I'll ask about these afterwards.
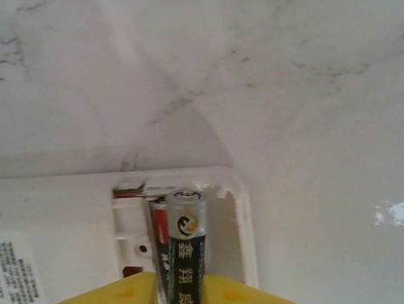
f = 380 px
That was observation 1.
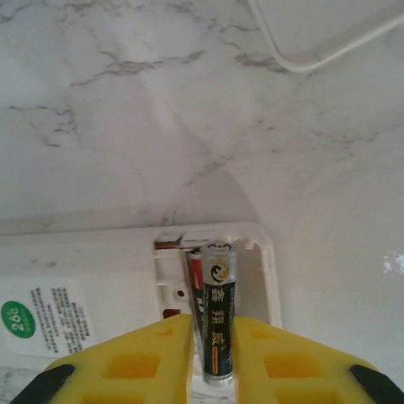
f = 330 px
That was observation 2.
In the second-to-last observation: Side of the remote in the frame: left.
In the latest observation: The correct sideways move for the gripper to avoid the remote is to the right.
